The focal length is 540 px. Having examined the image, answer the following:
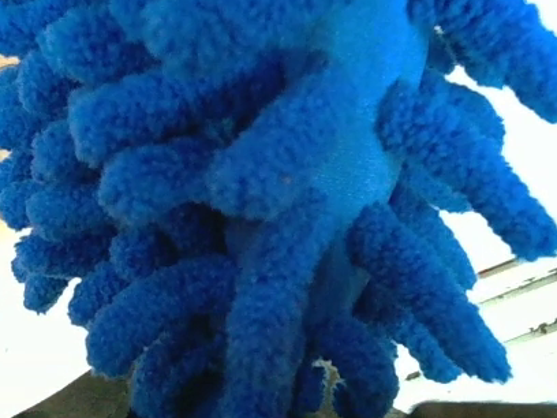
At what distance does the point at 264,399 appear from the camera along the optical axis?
0.072 metres

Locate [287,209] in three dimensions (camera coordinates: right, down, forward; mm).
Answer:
(1, 0, 74)

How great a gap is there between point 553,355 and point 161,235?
334 millimetres

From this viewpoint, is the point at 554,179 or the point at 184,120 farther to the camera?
the point at 554,179

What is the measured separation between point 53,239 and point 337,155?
0.048m

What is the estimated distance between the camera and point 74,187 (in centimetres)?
8.3

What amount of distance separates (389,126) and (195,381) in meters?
0.049

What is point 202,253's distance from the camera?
81 millimetres

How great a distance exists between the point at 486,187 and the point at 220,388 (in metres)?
0.050

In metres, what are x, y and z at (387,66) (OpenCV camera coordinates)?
(0.015, -0.019, 0.077)

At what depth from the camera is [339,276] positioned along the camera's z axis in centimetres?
8.1

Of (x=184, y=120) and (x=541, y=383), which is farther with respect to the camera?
(x=541, y=383)

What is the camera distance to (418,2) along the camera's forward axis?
0.251 feet

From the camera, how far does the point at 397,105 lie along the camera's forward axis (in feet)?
0.256

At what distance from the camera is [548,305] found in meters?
0.344

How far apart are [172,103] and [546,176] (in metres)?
0.319

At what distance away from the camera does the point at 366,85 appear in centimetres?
7.6

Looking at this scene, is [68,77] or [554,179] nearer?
[68,77]

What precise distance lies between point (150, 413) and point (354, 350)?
3.3cm

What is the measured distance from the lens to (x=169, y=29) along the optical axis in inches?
2.50

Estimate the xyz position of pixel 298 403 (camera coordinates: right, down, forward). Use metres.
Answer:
(0.003, 0.029, 0.079)
